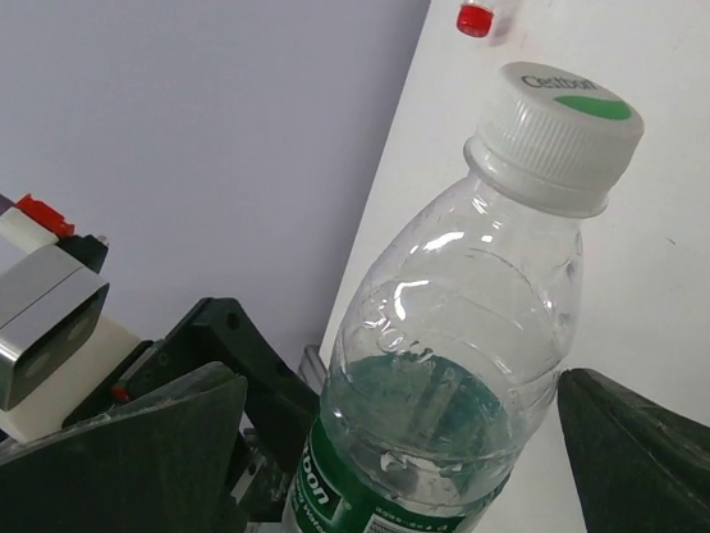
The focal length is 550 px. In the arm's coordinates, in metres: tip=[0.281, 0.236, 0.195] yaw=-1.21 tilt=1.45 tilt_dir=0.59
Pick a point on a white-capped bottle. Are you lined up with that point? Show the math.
White-capped bottle: at (454, 338)
Spot straight below the gripper: (400, 373)
Gap right in the picture: about 0.014 m
Gap up in the picture: about 0.006 m
Picture right, in the arm's axes = (cos(yaw), sin(yaw)) = (cos(-1.21), sin(-1.21)) = (0.353, -0.936)
Picture up, in the arm's axes = (-sin(yaw), cos(yaw)) = (0.936, 0.353)
Move = gap right * picture right + gap up * picture up = 0.014 * (0.353, -0.936) + 0.006 * (0.936, 0.353) = (0.011, -0.011) m
Target = tip + move = (0.281, 0.236) + (0.011, -0.011) = (0.292, 0.225) m
Distance to move = sqrt(0.011^2 + (-0.011)^2) = 0.016 m
Lined up (within 0.02 m)? 0.016 < 0.02, so yes
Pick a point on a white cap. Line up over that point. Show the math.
White cap: at (553, 144)
Spot straight below the gripper: (400, 373)
Gap right in the picture: about 0.060 m
Gap up in the picture: about 0.036 m
Picture right, in the arm's axes = (cos(yaw), sin(yaw)) = (cos(-1.21), sin(-1.21)) = (0.353, -0.936)
Picture up, in the arm's axes = (-sin(yaw), cos(yaw)) = (0.936, 0.353)
Move = gap right * picture right + gap up * picture up = 0.060 * (0.353, -0.936) + 0.036 * (0.936, 0.353) = (0.055, -0.043) m
Target = tip + move = (0.281, 0.236) + (0.055, -0.043) = (0.336, 0.193) m
Distance to move = sqrt(0.055^2 + (-0.043)^2) = 0.070 m
Lined up before the move (within 0.02 m)? 0.070 >= 0.02, so no
